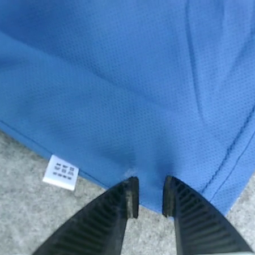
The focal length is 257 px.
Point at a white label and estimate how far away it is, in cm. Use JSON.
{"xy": [61, 172], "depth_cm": 14.5}
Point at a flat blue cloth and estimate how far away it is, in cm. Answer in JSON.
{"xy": [154, 85], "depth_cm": 14.3}
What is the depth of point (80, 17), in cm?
13.6
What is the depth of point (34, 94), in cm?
14.1
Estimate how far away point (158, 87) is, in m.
0.143
